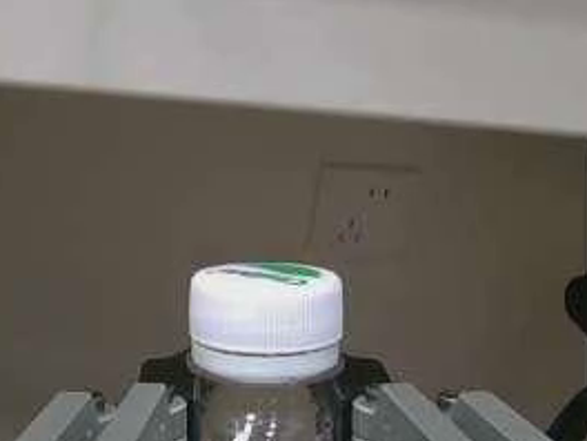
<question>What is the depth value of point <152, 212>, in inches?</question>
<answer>27.0</answer>
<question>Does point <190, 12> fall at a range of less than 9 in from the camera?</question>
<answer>Yes.</answer>
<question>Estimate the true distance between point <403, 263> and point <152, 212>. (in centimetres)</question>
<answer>21.6</answer>
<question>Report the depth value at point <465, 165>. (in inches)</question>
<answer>28.6</answer>
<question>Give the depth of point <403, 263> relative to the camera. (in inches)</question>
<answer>29.3</answer>
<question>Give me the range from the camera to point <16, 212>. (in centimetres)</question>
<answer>65.9</answer>
